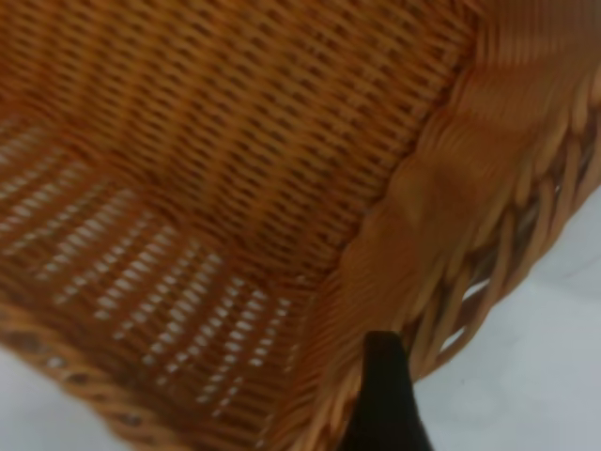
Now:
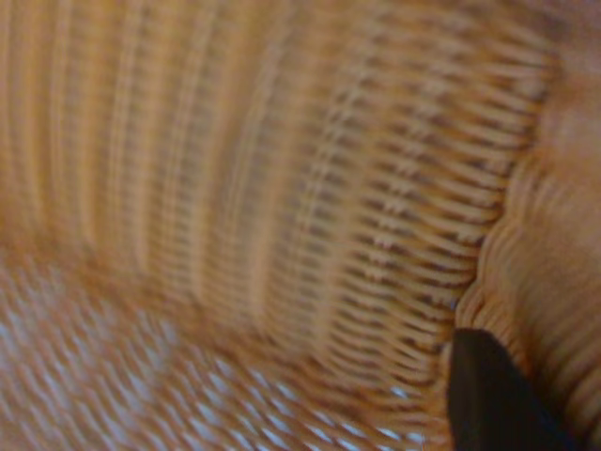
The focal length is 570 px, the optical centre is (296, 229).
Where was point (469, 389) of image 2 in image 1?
on the gripper
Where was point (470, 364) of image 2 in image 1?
on the gripper
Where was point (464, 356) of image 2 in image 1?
on the gripper
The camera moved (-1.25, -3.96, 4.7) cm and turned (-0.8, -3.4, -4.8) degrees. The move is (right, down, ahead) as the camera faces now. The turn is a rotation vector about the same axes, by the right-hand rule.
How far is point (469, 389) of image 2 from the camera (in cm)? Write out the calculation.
Same point in image 1: it moves with the camera, so can't triangulate
Estimated depth ~ 10.4 cm
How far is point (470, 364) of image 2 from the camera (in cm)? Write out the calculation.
Same point in image 1: it moves with the camera, so can't triangulate
Estimated depth ~ 10.9 cm
